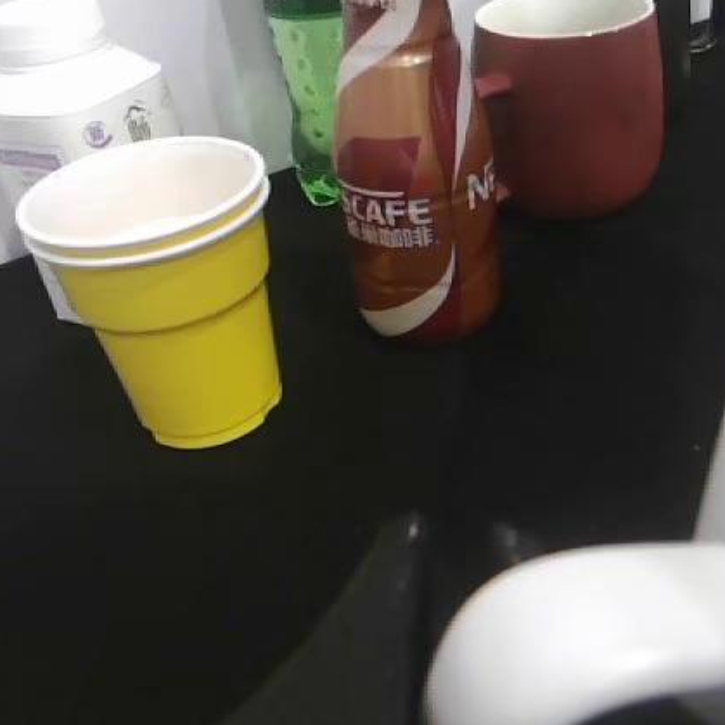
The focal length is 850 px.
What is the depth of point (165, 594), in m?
0.225
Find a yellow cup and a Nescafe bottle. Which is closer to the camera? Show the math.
Yellow cup: at (170, 289), depth ~ 23.6 cm
Nescafe bottle: at (412, 177), depth ~ 27.2 cm
Compare the depths: 23.6 < 27.2
Closer: yellow cup
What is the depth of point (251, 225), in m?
0.247
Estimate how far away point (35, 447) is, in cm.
28.0
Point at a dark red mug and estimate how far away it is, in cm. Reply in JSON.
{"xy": [578, 89], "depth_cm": 34.2}
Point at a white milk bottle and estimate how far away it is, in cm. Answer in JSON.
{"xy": [57, 71], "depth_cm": 29.1}
